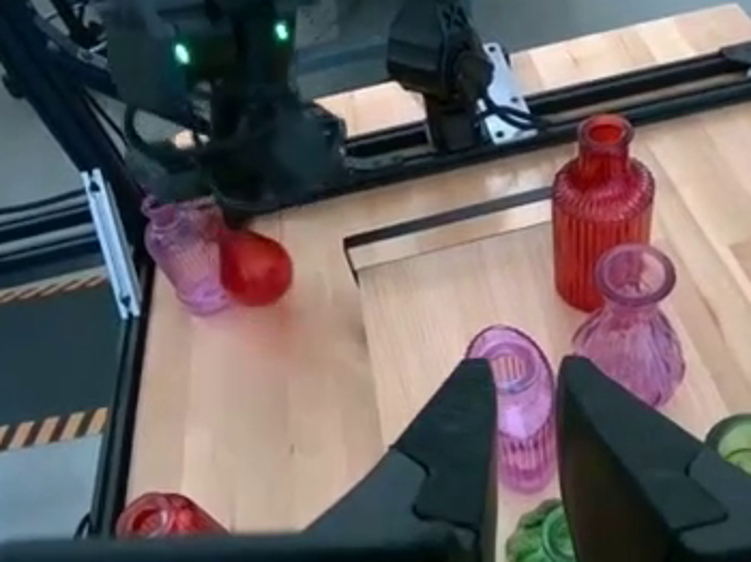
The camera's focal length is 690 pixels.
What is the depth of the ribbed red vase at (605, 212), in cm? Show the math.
Real span ~ 5.6 cm
Opposite edges: (552, 212), (651, 212)
Apparent span = 651 - 552 = 99 px
Depth = focal length * real span / apparent span = 690 * 5.6 / 99 = 39.0 cm
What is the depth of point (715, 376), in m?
0.57
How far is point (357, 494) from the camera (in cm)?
6.5
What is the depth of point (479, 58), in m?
0.70
